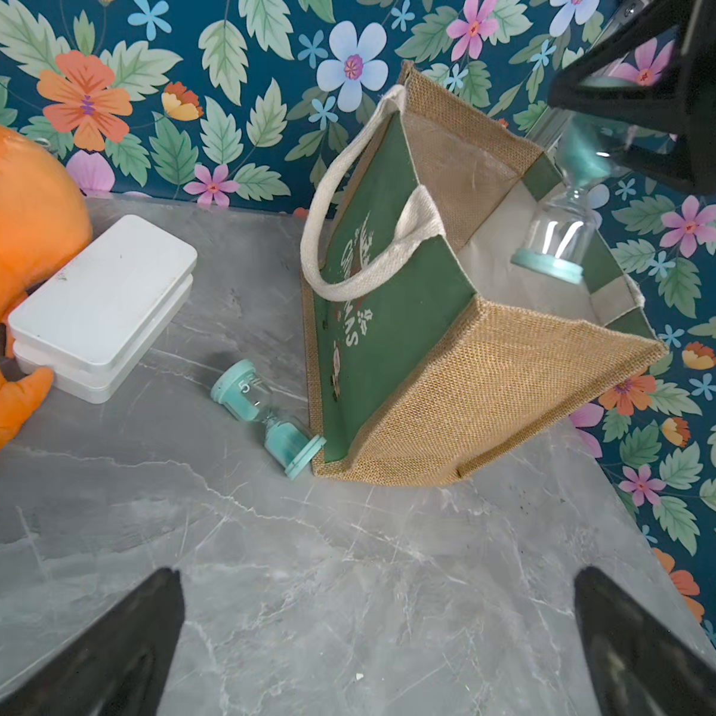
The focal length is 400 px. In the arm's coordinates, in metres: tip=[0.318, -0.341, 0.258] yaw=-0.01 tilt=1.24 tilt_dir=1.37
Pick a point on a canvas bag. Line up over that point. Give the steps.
Canvas bag: pixel (481, 385)
Spot straight below the gripper: (201, 680)
Gap right in the image ≈ 0.117 m
Gap up in the image ≈ 0.149 m
Image right, in the arm's axes = (cos(yaw), sin(yaw)) = (cos(-0.01), sin(-0.01)) = (1.000, -0.010)
Image up, in the arm's axes = (-sin(yaw), cos(yaw)) = (0.010, 1.000)
Move = gap right × image right + gap up × image up = 0.117 × (1.000, -0.010) + 0.149 × (0.010, 1.000) = (0.118, 0.148) m
Goal = tip + move = (0.318, -0.341) + (0.118, 0.148) = (0.436, -0.193) m
Length of the move = √(0.118² + 0.148²) = 0.189 m
Lined up already (within 0.02 m)? 0.189 ≥ 0.02, so no
